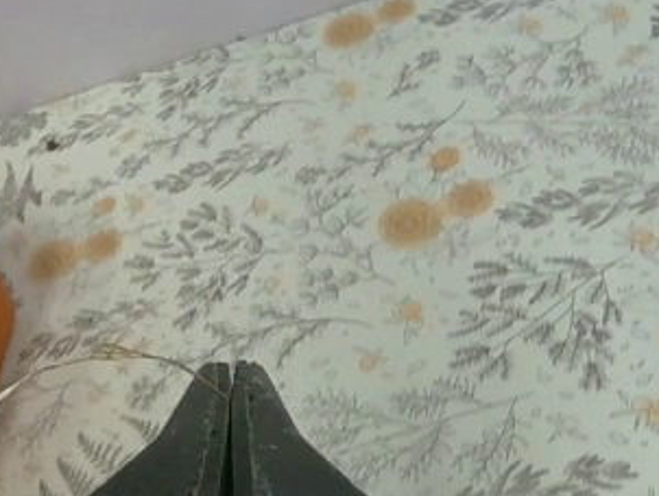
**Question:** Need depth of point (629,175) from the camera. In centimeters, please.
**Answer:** 54.2 cm

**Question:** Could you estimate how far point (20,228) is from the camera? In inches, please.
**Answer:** 25.4 in

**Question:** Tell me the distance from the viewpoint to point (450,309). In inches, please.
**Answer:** 20.3 in

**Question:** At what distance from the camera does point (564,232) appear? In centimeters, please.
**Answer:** 52.8 cm

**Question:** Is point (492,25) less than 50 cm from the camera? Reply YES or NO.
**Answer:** NO

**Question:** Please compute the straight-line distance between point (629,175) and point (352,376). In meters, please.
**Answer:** 0.210 m

